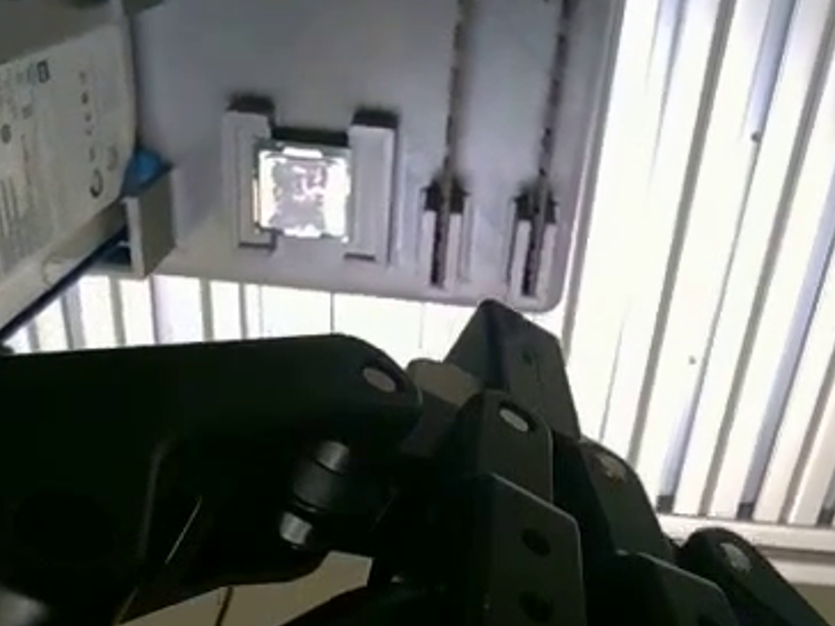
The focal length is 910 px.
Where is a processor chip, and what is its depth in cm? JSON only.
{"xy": [301, 177], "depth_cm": 34.3}
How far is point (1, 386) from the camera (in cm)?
8.1
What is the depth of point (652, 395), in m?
0.409
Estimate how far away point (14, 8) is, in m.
0.250
